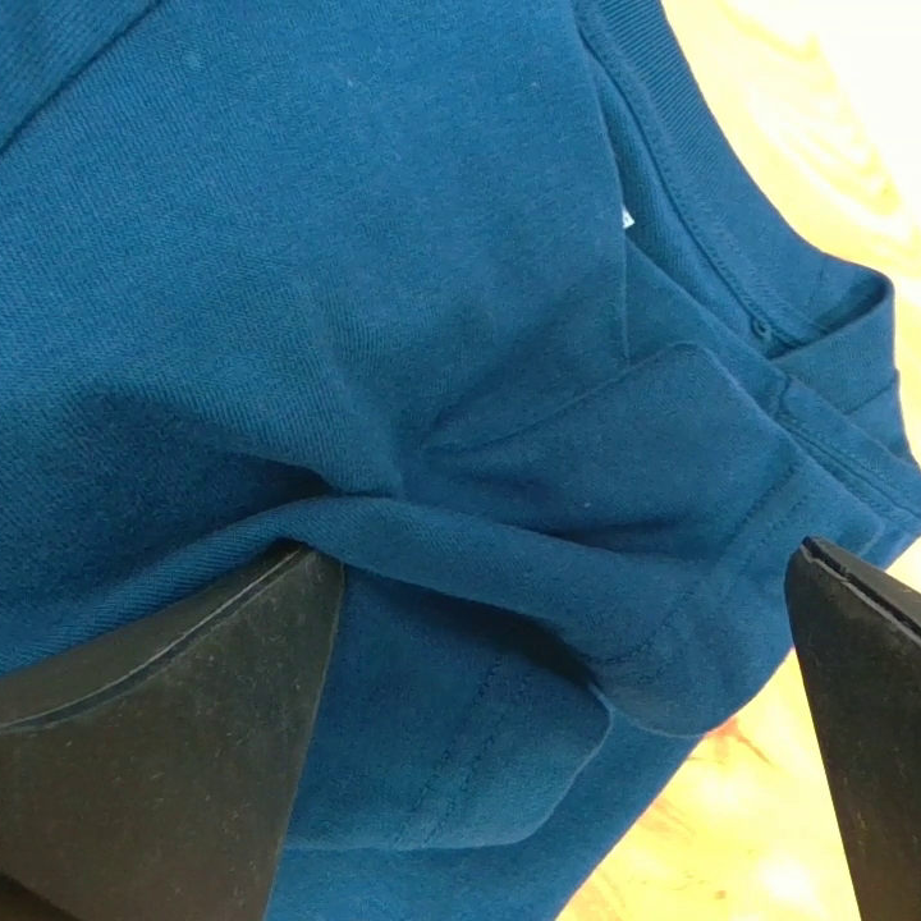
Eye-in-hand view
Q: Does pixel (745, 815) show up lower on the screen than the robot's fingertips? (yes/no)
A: yes
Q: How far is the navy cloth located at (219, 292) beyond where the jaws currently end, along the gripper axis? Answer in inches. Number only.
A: 0.7
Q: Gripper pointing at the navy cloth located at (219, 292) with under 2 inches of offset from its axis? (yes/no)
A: no
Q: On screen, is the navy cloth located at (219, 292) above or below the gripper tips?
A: above
